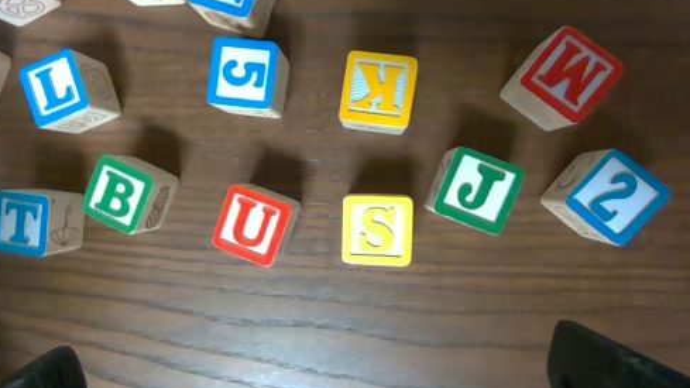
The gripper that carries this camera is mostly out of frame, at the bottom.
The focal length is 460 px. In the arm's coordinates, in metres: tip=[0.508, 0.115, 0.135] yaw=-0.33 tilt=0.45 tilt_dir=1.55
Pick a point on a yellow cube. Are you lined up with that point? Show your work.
Yellow cube: at (377, 239)
Going straight down, the gripper lands at: (342, 277)
Error right in the picture ≈ 0.017 m
Error up in the picture ≈ 0.022 m
Picture right, in the arm's axes = (cos(yaw), sin(yaw)) = (cos(-0.33), sin(-0.33)) = (0.946, -0.324)
Picture up, in the arm's axes = (-sin(yaw), cos(yaw)) = (0.324, 0.946)
Move = error right * picture right + error up * picture up = 0.017 * (0.946, -0.324) + 0.022 * (0.324, 0.946) = (0.023, 0.015) m
New position = tip + move = (0.508, 0.115) + (0.023, 0.015) = (0.531, 0.130) m
Distance to move = sqrt(0.023^2 + 0.015^2) = 0.027 m
Lined up (within 0.02 m)? 0.027 >= 0.02, so no
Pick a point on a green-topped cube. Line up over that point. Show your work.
Green-topped cube: at (473, 194)
Going straight down, the gripper lands at: (342, 277)
Error right in the picture ≈ 0.057 m
Error up in the picture ≈ 0.041 m
Picture right, in the arm's axes = (cos(yaw), sin(yaw)) = (cos(-0.33), sin(-0.33)) = (0.946, -0.324)
Picture up, in the arm's axes = (-sin(yaw), cos(yaw)) = (0.324, 0.946)
Move = error right * picture right + error up * picture up = 0.057 * (0.946, -0.324) + 0.041 * (0.324, 0.946) = (0.067, 0.020) m
New position = tip + move = (0.508, 0.115) + (0.067, 0.020) = (0.575, 0.135) m
Distance to move = sqrt(0.067^2 + 0.020^2) = 0.070 m
Already lined up (within 0.02 m)? 0.070 >= 0.02, so no
